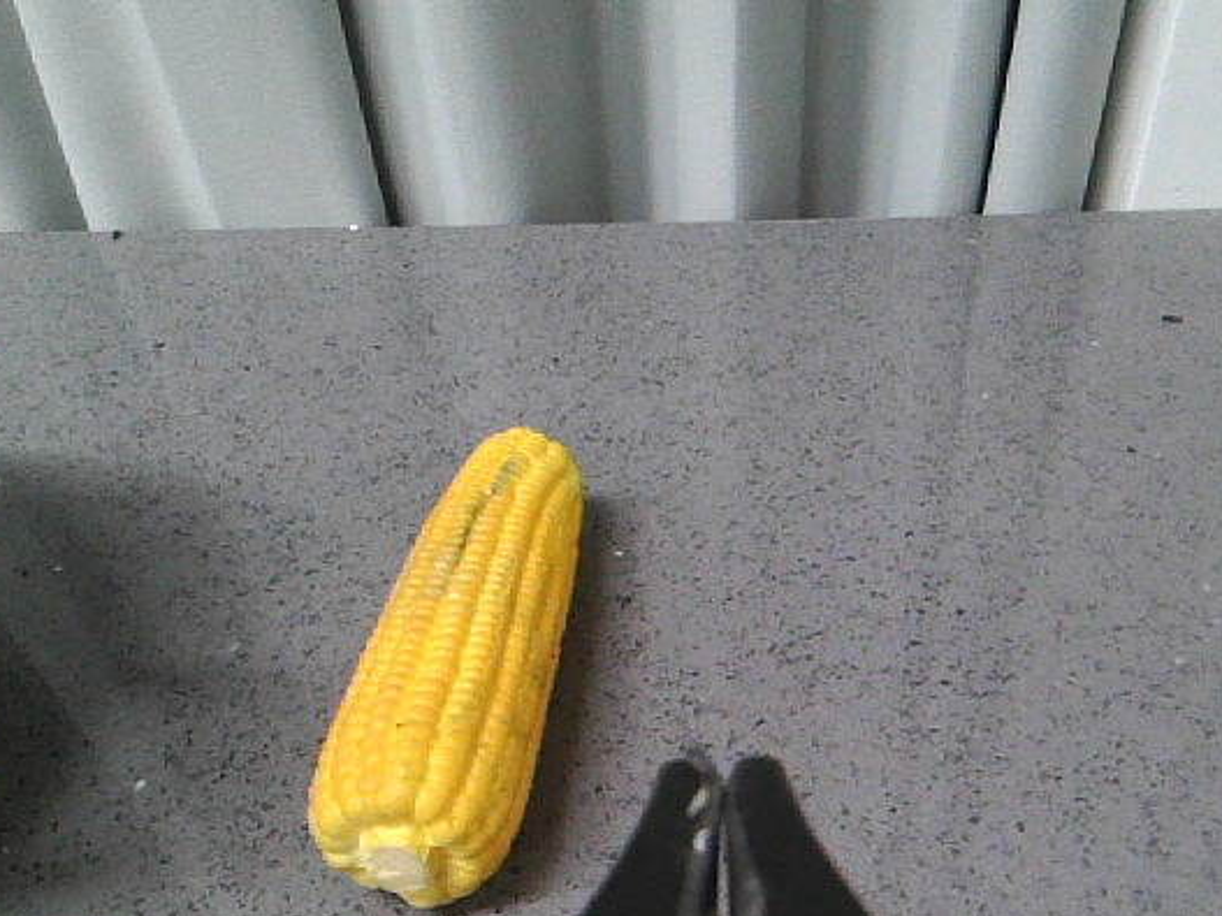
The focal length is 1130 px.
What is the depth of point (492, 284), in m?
0.527
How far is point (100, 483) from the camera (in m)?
0.414
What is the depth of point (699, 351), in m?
0.481
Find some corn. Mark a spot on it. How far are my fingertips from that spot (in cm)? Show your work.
Where the fingertips would meet: pixel (727, 840), depth ≈ 11.7 cm
Corn: pixel (420, 787), depth ≈ 25.2 cm
Forward = object depth − fingertip depth = 25.2 − 11.7 = 13.5 cm
Right of the fingertips ≈ -6.7 cm
Down from the fingertips ≈ 2.5 cm
Distance = √(forward² + right² + down²) = √(13.5² + (-6.7)² + 2.5²) = 15.3 cm
